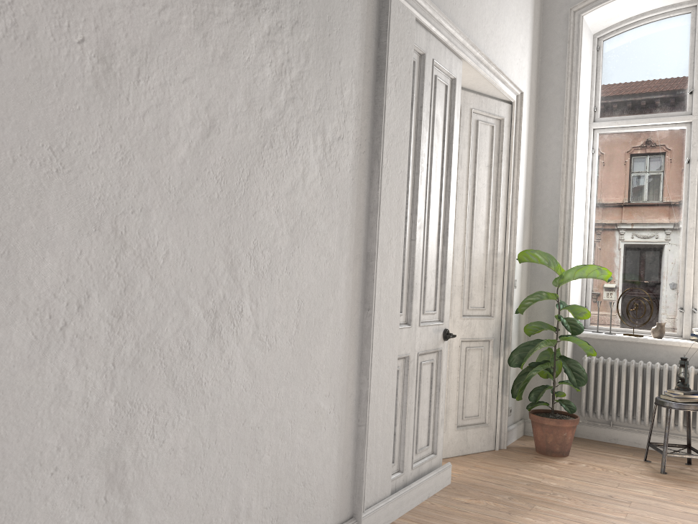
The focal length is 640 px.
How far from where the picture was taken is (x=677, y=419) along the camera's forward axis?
211 inches

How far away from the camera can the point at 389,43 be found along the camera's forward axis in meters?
3.31

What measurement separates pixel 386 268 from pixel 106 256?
177 cm

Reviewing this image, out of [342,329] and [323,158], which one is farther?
[342,329]

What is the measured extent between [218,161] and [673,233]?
4.74 metres

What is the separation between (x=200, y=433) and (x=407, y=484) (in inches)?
74.3

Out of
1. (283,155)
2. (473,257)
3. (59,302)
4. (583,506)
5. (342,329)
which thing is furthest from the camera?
(473,257)

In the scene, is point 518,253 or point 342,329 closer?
point 342,329

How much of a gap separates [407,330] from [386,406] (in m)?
0.47

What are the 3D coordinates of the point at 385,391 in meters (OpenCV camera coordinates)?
(0.20, 0.70, 3.44)

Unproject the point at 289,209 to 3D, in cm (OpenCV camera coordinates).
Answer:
(-25, -22, 264)

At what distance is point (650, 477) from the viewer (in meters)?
4.61

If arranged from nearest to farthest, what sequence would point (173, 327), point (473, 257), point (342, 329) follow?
point (173, 327), point (342, 329), point (473, 257)

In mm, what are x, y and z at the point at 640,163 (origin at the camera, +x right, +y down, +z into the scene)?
(2656, -900, 5803)

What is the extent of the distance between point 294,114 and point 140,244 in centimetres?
96

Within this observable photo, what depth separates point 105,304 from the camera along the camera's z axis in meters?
1.88

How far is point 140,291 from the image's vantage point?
200cm

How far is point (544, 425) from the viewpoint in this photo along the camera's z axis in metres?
5.02

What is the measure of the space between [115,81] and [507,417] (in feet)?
13.9

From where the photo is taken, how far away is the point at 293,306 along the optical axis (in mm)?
2694

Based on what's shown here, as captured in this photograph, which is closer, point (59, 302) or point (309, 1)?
point (59, 302)

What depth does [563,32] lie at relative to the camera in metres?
5.71

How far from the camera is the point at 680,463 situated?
5.02 m
